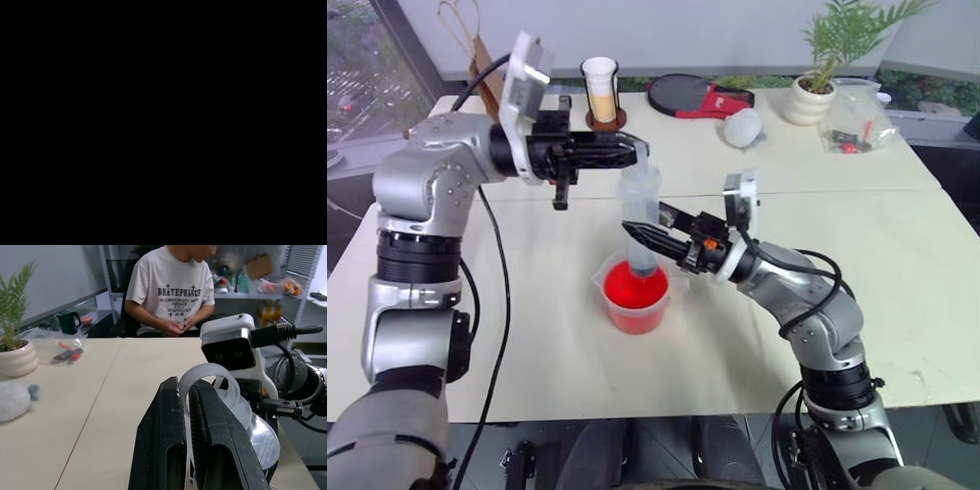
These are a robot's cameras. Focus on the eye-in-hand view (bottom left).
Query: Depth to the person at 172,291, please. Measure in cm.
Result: 101.0 cm
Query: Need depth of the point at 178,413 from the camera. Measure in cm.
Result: 6.8 cm
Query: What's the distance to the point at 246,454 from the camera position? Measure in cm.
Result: 5.9 cm
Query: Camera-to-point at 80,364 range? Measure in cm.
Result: 57.3 cm
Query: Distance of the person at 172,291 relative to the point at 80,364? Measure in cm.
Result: 64.3 cm
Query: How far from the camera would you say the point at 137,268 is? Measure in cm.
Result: 96.1 cm
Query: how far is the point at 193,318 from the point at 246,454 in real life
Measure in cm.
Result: 106.2 cm
